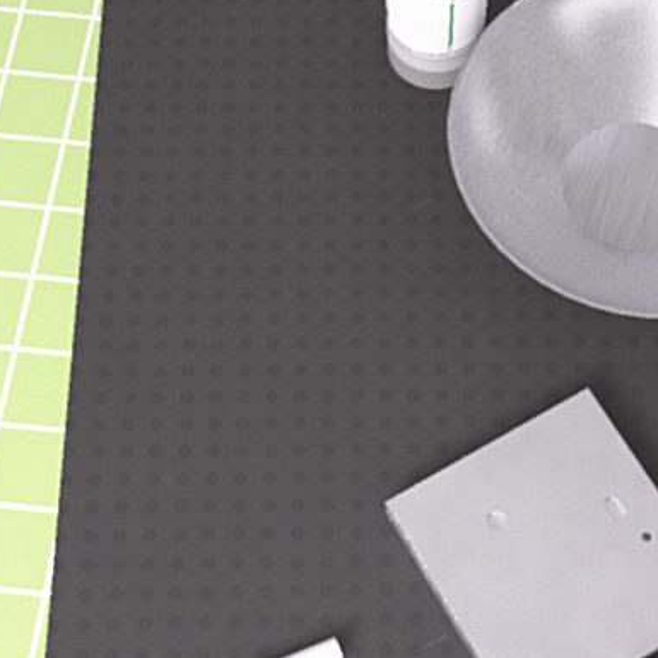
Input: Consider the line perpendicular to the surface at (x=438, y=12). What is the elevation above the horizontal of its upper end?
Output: 0 deg.
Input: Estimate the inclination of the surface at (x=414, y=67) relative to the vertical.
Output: 1 deg.
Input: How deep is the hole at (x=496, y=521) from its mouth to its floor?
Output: 0.4 centimeters.
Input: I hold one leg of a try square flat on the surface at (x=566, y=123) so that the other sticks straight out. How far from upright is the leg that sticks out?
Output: 34 deg.
